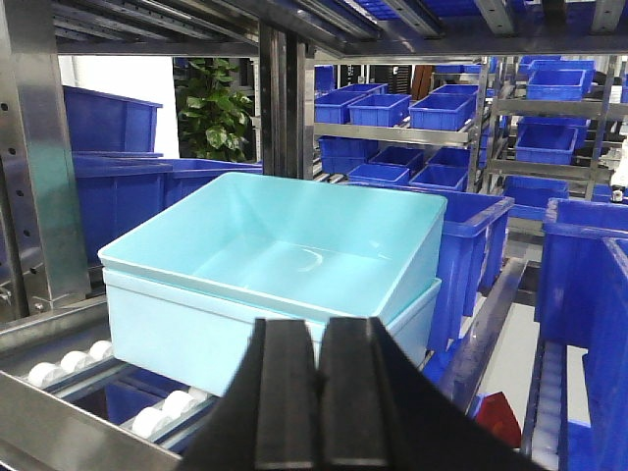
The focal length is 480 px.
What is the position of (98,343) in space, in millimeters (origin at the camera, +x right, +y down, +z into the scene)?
(-247, 142, 563)

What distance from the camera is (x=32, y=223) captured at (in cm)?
56.5

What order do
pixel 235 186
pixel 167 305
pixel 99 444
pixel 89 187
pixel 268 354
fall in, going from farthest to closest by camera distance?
pixel 89 187 > pixel 235 186 > pixel 167 305 > pixel 99 444 > pixel 268 354

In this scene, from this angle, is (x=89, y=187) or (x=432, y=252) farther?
(x=89, y=187)

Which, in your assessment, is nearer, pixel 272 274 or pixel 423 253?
pixel 423 253

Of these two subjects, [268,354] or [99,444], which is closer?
[268,354]

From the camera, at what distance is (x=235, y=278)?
23.55 inches

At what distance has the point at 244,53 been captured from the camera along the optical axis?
99.7 cm

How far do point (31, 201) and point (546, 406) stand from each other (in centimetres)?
61.7

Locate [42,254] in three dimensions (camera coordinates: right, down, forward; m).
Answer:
(-0.318, 0.040, 0.576)

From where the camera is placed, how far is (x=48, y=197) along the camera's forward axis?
22.42 inches

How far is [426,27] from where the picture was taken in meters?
0.89

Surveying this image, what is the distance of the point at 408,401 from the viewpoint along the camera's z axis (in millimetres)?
86

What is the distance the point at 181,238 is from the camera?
58.0cm

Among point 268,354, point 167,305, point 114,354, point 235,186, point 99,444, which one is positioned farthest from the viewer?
point 235,186

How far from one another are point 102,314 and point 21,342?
9.9 cm

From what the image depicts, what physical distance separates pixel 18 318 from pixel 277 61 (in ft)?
1.80

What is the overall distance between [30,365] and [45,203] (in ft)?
0.60

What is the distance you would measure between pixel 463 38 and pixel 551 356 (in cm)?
60.9

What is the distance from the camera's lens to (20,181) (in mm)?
551

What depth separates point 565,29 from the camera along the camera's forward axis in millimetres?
877

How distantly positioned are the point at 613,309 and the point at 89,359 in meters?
0.57

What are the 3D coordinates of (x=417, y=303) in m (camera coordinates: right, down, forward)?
(0.106, 0.084, 0.491)
